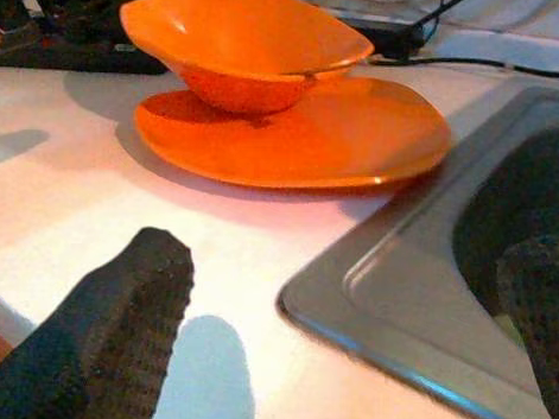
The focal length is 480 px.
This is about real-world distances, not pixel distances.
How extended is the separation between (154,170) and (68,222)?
0.227ft

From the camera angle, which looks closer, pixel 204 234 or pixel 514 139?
pixel 204 234

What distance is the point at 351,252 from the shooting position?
238 mm

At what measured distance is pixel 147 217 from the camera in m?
0.273

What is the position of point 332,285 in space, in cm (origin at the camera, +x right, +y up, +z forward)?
(2.5, -3.5, 21.5)

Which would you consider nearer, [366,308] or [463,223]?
[366,308]

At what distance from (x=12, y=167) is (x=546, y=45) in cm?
52.0

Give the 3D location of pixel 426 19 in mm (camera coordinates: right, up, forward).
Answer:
(161, 208, 511)

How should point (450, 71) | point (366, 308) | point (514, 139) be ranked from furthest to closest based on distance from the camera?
1. point (450, 71)
2. point (514, 139)
3. point (366, 308)

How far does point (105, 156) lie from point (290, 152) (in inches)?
5.22

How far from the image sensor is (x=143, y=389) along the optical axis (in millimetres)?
76

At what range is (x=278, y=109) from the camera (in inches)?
15.09

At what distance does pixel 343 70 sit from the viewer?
34.8cm

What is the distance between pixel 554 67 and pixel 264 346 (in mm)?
480

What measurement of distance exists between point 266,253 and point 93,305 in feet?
0.569

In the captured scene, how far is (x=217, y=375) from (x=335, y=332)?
0.049 meters

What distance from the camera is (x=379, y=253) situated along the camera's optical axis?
23.7 cm

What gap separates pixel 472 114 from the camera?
41.5 centimetres

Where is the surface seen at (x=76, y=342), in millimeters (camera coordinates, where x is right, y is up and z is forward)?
(-26, -17, 64)

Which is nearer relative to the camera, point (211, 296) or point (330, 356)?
point (330, 356)

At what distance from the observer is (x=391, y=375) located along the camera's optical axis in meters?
0.175

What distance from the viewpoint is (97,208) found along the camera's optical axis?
0.285 m

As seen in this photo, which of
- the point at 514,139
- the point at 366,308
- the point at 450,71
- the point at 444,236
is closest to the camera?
the point at 366,308
